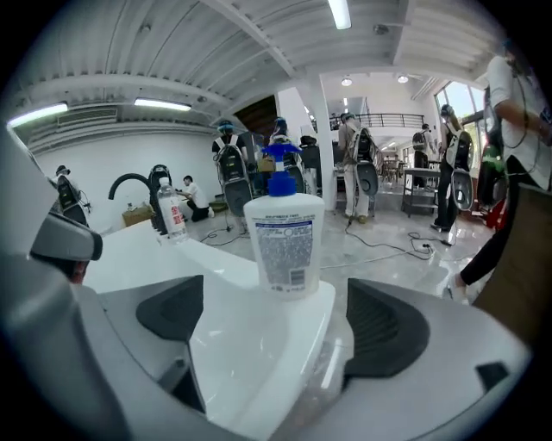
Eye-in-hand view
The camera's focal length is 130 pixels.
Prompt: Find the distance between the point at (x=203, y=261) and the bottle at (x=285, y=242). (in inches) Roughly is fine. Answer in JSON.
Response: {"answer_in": 11}

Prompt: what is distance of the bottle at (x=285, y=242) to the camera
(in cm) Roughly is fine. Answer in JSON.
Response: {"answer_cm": 14}

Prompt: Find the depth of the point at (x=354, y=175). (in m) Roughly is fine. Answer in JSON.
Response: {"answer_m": 1.51}

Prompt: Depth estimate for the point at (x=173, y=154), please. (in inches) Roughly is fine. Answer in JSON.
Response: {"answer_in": 114}

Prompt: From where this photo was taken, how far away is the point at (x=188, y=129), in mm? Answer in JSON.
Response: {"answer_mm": 2845}

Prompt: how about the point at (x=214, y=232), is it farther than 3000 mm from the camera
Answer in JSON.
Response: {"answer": false}

